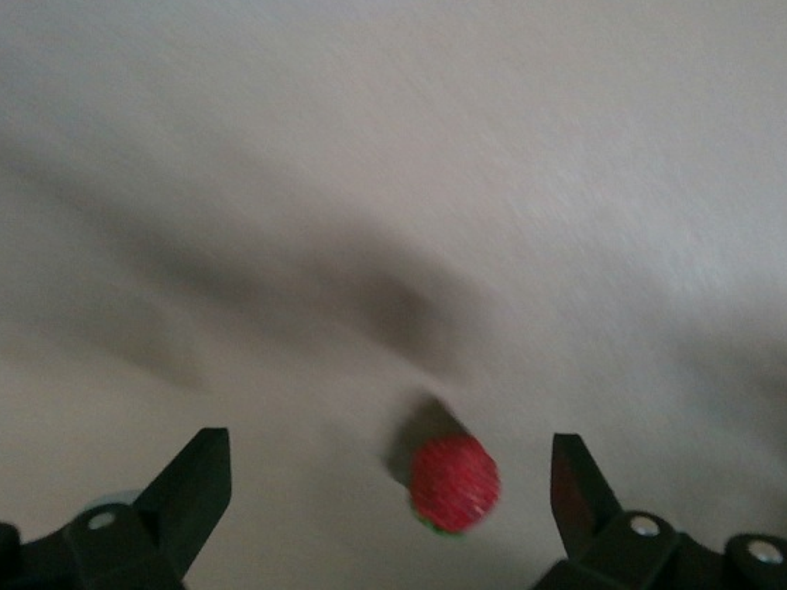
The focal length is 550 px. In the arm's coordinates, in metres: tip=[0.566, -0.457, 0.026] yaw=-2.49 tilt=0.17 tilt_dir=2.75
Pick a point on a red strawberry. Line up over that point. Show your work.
Red strawberry: pixel (454, 484)
Where the gripper would land: (389, 417)
Offset right in the image ≈ 0.020 m
Offset up in the image ≈ -0.018 m
Image right, in the arm's axes = (cos(yaw), sin(yaw)) = (cos(-2.49), sin(-2.49)) = (-0.795, -0.606)
Image up, in the arm's axes = (-sin(yaw), cos(yaw)) = (0.606, -0.795)
Move = offset right · image right + offset up · image up = 0.020 · (-0.795, -0.606) + (-0.018) · (0.606, -0.795) = (-0.027, 0.002) m
New position = tip + move = (0.566, -0.457) + (-0.027, 0.002) = (0.539, -0.455) m
Length of the move = √((-0.027)² + 0.002²) = 0.027 m
Lined up to begin with (within 0.02 m)? 0.027 ≥ 0.02, so no
